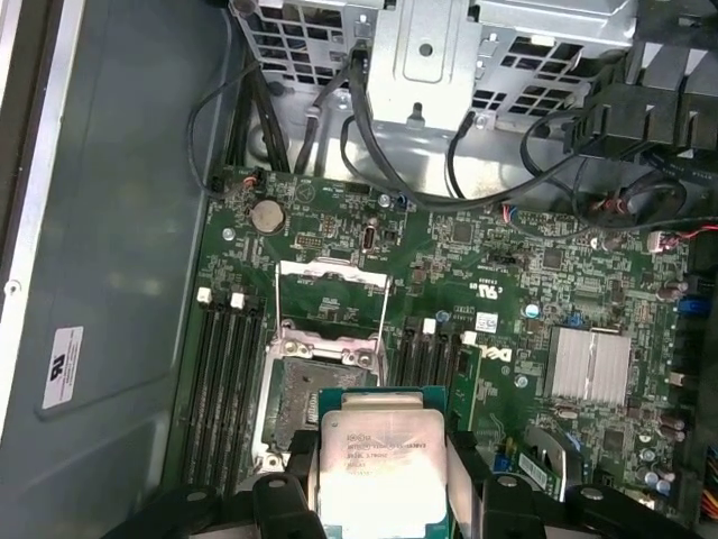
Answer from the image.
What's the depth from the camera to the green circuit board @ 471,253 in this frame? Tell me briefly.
Approximately 0.280 m.

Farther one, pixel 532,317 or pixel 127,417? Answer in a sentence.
It would be pixel 532,317.

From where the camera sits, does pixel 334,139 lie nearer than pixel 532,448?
no

